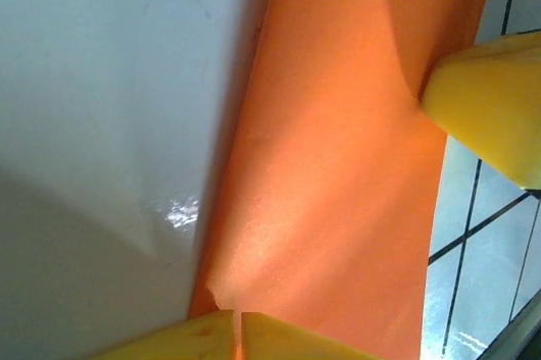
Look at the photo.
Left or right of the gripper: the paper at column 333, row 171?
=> right
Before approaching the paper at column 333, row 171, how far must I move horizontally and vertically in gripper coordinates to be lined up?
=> 25 millimeters to the right, 30 millimeters up
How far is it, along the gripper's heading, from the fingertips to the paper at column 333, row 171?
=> around 24 millimeters
